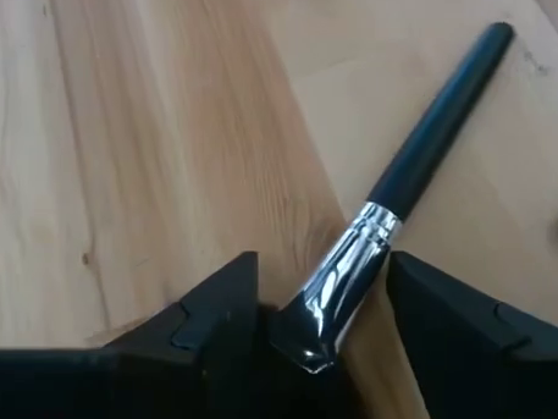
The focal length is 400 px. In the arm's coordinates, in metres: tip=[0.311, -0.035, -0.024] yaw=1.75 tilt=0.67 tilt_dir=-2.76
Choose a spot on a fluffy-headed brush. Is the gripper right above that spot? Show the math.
Fluffy-headed brush: at (387, 224)
Where the gripper would land: (327, 271)
Gap right in the picture ≈ 0.016 m
Gap up in the picture ≈ 0.010 m
Picture right, in the arm's axes = (cos(yaw), sin(yaw)) = (cos(1.75), sin(1.75)) = (-0.178, 0.984)
Picture up, in the arm's axes = (-sin(yaw), cos(yaw)) = (-0.984, -0.178)
Move = gap right · picture right + gap up · picture up = 0.016 · (-0.178, 0.984) + 0.010 · (-0.984, -0.178) = (-0.013, 0.014) m
New position = tip + move = (0.311, -0.035) + (-0.013, 0.014) = (0.298, -0.021) m
Length of the move = √((-0.013)² + 0.014²) = 0.019 m
Lined up (within 0.02 m)? 0.019 < 0.02, so yes
